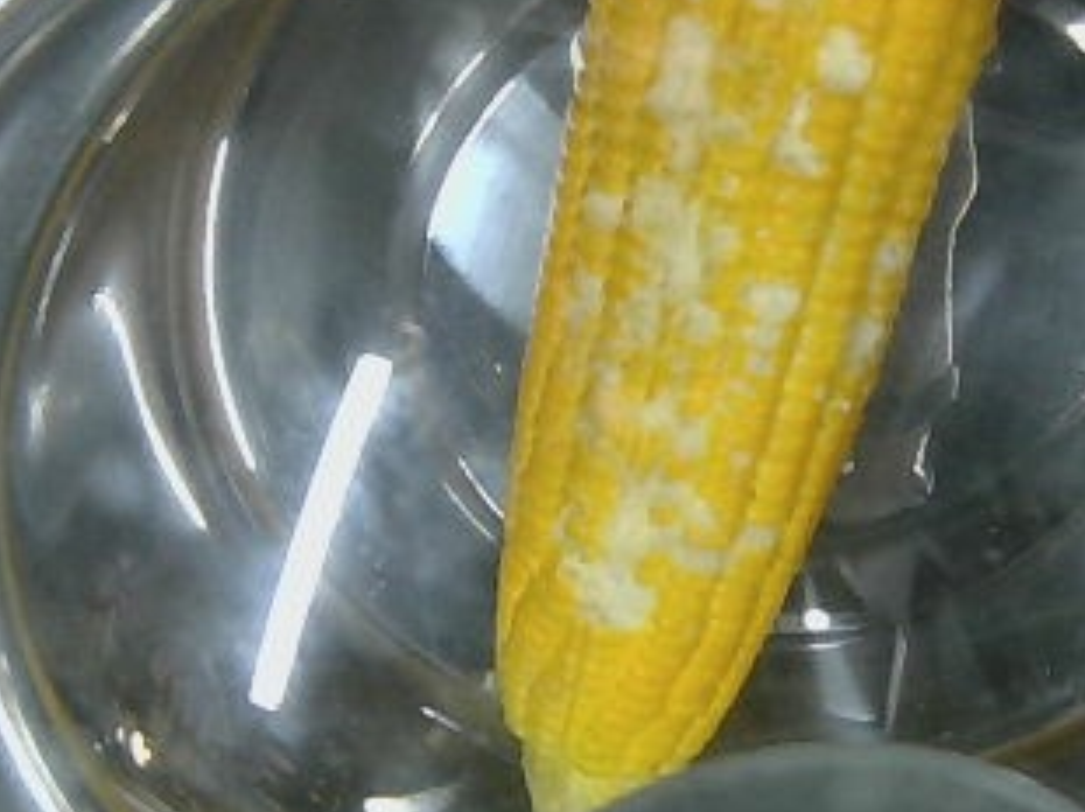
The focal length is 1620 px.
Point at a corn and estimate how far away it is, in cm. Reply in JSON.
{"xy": [789, 29], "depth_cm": 18.9}
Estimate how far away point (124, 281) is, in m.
0.236
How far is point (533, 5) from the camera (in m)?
0.247
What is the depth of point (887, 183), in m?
0.200
